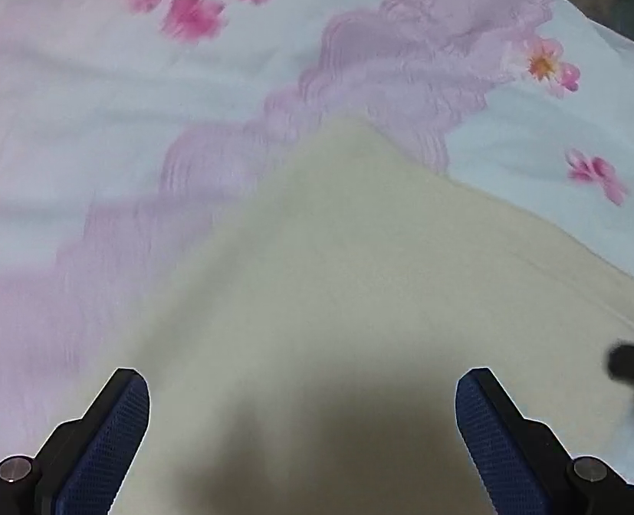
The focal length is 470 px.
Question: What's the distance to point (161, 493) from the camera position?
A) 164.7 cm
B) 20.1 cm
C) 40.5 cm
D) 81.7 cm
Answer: B

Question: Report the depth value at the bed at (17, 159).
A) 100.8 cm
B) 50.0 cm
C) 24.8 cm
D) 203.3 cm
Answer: C

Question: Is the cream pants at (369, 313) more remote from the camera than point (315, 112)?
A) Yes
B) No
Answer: B

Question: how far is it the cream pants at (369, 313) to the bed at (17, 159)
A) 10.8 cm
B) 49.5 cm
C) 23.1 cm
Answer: C

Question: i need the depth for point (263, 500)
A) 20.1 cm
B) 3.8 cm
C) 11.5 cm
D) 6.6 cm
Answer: A

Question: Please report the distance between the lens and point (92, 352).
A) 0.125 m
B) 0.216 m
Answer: B

